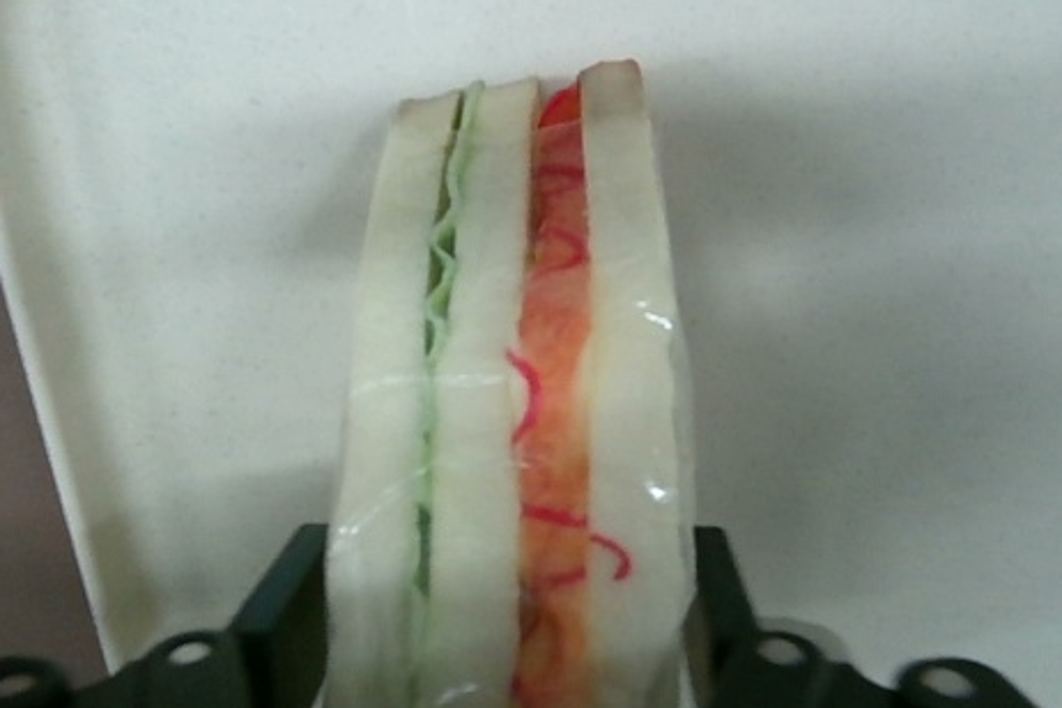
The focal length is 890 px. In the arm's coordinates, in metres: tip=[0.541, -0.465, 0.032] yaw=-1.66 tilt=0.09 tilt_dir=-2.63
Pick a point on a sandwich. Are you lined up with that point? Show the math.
Sandwich: at (520, 451)
Spot straight below the gripper: (517, 561)
Offset right in the image ≈ 0.002 m
Offset up in the image ≈ 0.038 m
Image right, in the arm's axes = (cos(yaw), sin(yaw)) = (cos(-1.66), sin(-1.66)) = (-0.089, -0.996)
Image up, in the arm's axes = (-sin(yaw), cos(yaw)) = (0.996, -0.089)
Move = offset right × image right + offset up × image up = 0.002 × (-0.089, -0.996) + 0.038 × (0.996, -0.089) = (0.038, -0.005) m
Goal = tip + move = (0.541, -0.465) + (0.038, -0.005) = (0.579, -0.470) m
Length of the move = √(0.038² + (-0.005)²) = 0.038 m
Lined up (within 0.02 m)? 0.038 ≥ 0.02, so no
